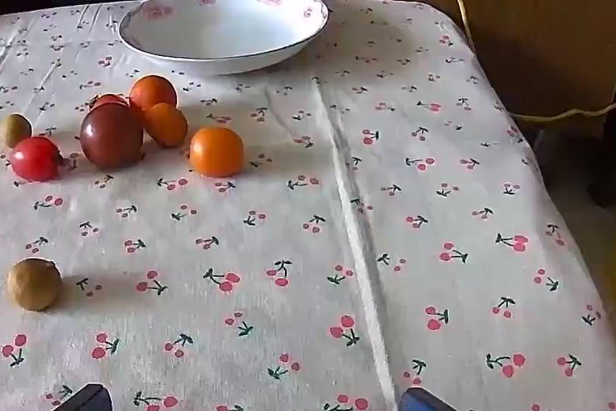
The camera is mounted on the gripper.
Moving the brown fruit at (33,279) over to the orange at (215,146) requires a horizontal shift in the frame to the right.
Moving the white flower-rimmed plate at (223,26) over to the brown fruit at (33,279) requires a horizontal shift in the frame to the left.
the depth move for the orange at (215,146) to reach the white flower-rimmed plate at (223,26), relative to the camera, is farther
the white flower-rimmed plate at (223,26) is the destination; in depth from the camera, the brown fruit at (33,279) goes farther
